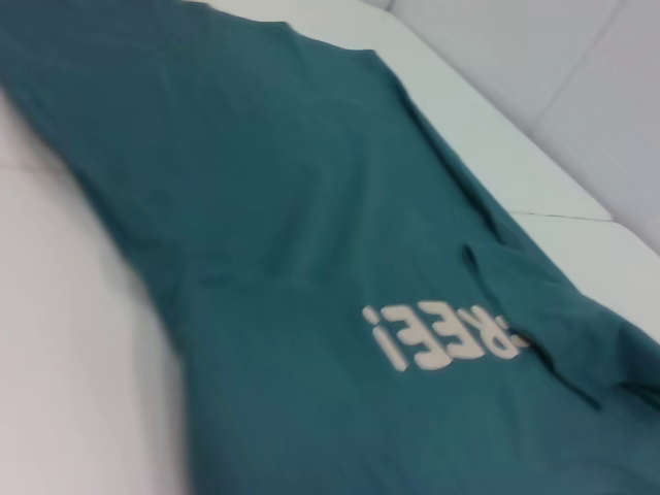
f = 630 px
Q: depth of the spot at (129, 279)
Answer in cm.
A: 33.7 centimetres
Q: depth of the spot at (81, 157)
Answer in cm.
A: 39.4 centimetres
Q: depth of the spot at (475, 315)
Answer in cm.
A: 48.2 centimetres
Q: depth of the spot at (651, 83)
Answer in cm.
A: 85.6 centimetres
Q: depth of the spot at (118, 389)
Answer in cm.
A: 28.3 centimetres
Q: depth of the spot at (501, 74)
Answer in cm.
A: 103.4 centimetres
